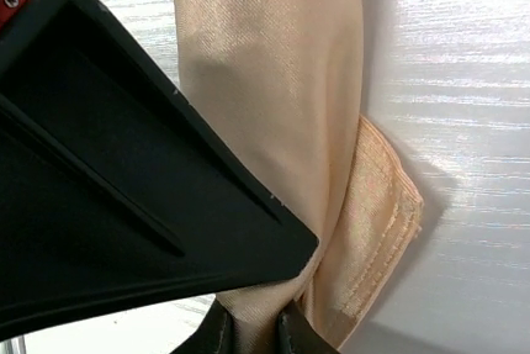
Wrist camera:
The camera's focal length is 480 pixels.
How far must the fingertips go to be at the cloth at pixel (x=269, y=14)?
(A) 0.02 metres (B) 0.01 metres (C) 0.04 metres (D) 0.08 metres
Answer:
(D)
